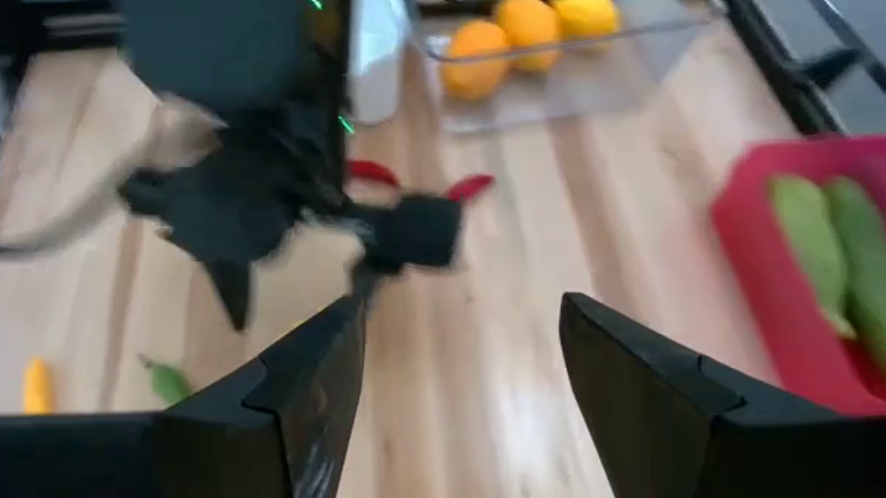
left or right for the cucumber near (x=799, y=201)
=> Right.
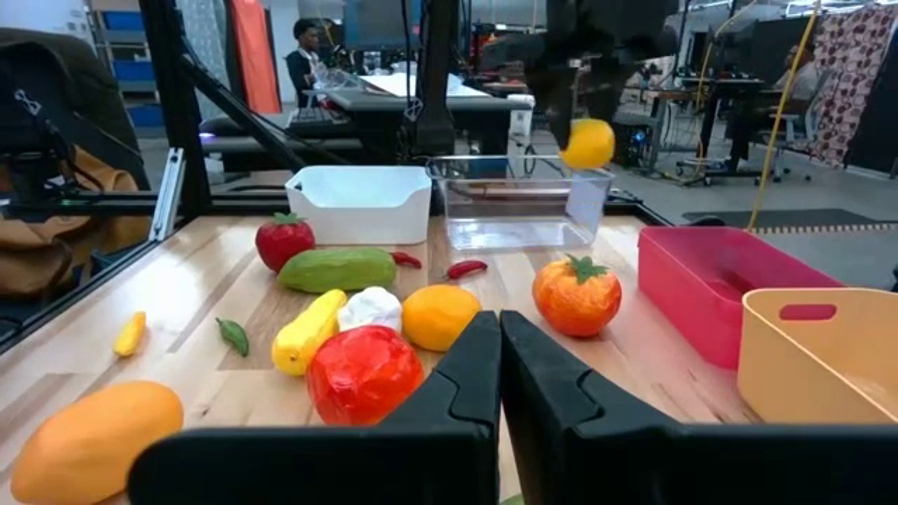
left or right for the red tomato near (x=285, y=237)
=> Left.
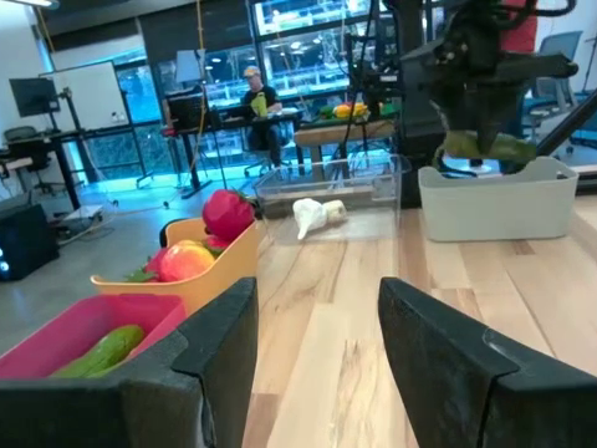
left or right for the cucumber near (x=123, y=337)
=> Left.
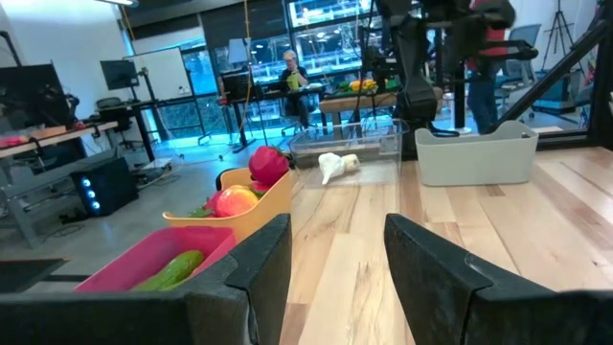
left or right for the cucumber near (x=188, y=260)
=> Left.
